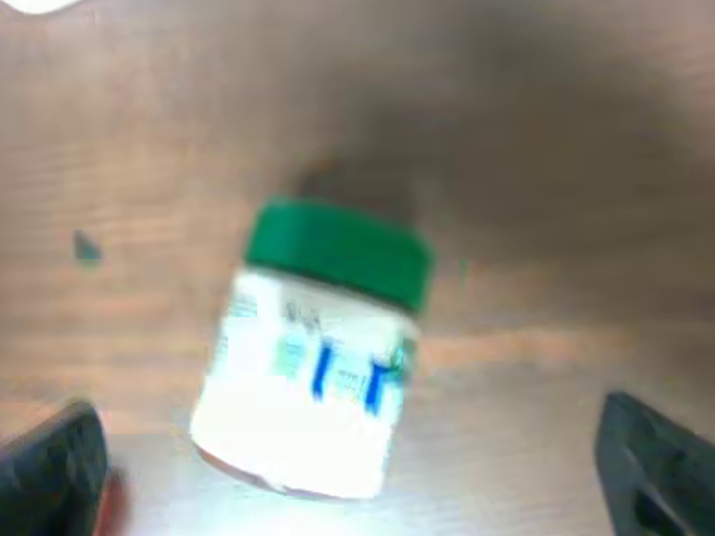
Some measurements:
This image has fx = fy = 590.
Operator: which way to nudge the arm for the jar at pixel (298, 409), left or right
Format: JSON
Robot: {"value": "left"}
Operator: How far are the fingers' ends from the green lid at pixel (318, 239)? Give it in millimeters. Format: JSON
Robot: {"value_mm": 101}
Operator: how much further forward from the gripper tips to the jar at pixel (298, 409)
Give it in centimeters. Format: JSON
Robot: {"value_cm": 7}
